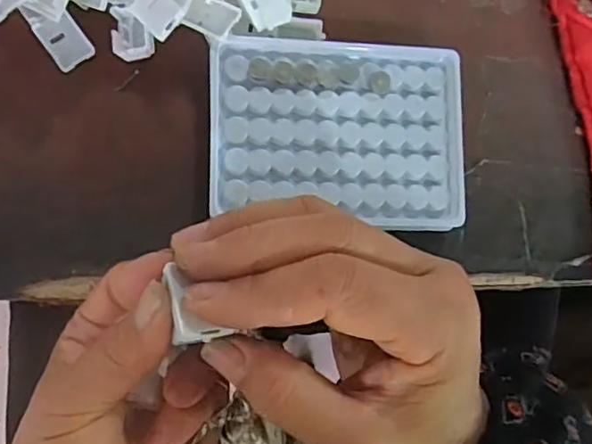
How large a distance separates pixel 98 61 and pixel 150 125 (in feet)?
0.135

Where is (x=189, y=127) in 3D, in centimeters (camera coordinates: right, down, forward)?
(-5.6, -5.0, 31.4)

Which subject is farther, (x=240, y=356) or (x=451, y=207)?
(x=451, y=207)

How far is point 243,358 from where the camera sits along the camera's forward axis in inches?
7.61

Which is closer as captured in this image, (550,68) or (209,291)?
(209,291)

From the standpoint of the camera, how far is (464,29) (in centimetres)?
35.0

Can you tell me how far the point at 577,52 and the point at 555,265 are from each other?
0.412ft

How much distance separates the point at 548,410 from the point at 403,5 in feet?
0.755

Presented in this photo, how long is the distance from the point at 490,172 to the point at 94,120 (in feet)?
0.717

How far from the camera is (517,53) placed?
35.3 centimetres

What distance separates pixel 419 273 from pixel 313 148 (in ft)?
0.408

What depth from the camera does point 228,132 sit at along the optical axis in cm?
29.8

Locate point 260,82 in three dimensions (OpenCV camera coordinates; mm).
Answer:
(-18, -71, 303)

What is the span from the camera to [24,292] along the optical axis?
0.286 metres

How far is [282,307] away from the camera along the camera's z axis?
0.589 ft

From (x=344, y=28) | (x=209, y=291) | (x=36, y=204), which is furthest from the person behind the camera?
(x=344, y=28)

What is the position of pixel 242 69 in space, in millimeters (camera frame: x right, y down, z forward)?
(-27, -78, 303)

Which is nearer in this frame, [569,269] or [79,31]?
[79,31]

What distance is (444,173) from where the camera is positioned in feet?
1.037

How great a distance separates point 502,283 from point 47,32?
275 millimetres

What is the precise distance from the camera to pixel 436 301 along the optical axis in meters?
0.190

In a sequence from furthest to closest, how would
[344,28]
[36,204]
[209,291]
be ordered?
[344,28] → [36,204] → [209,291]

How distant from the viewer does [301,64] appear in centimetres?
30.2
